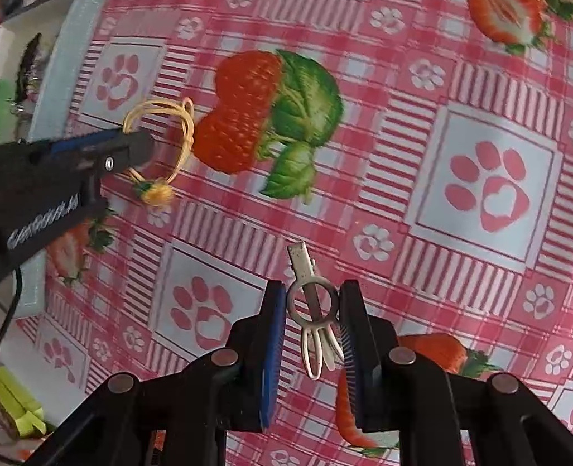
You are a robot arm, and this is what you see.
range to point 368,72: 6.6 inches
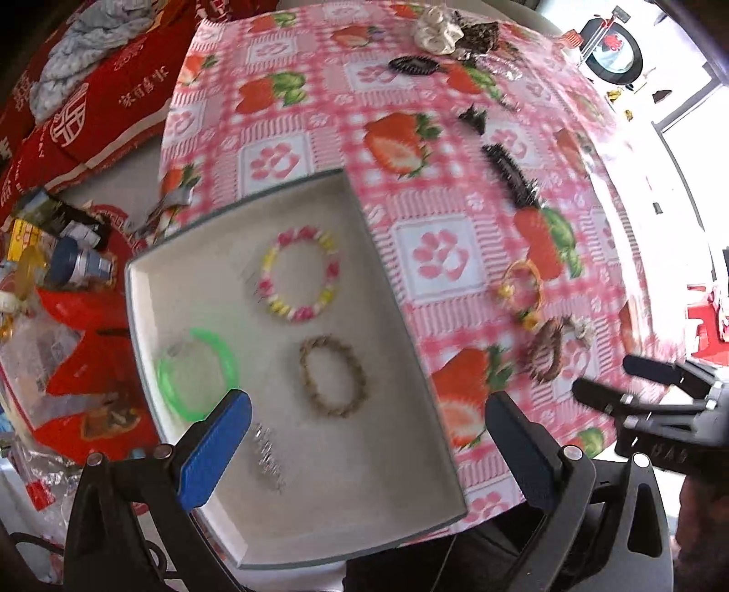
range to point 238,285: 8.3 inches
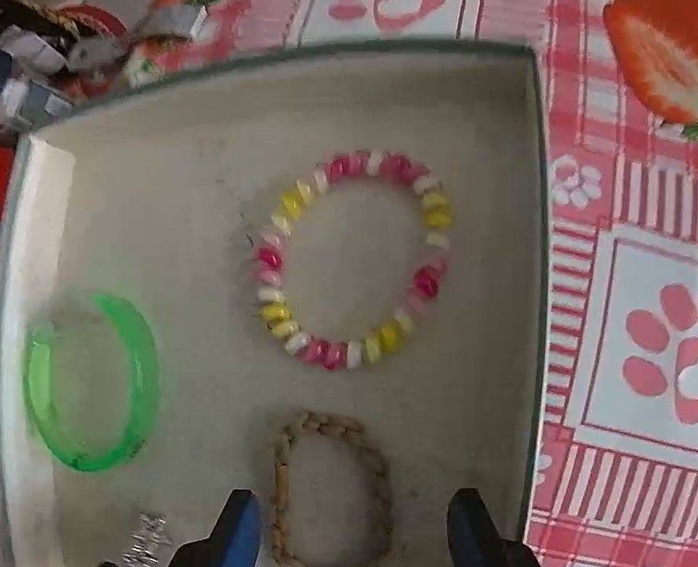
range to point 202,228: 6.9 inches
